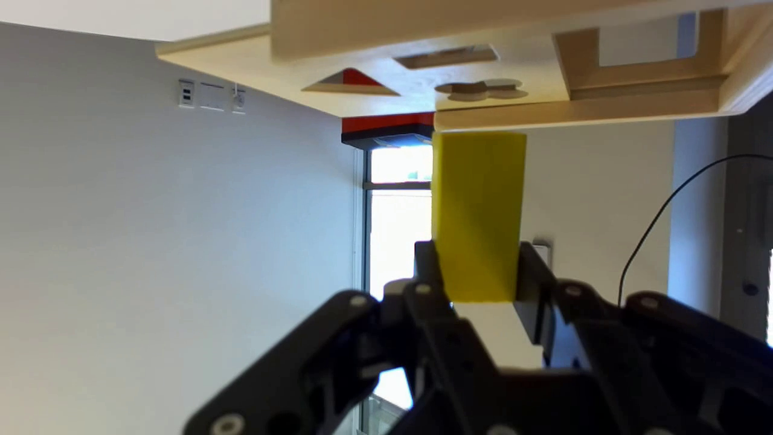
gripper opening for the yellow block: 3.2 centimetres
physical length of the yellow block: 6.1 centimetres
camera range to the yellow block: 15.7 centimetres
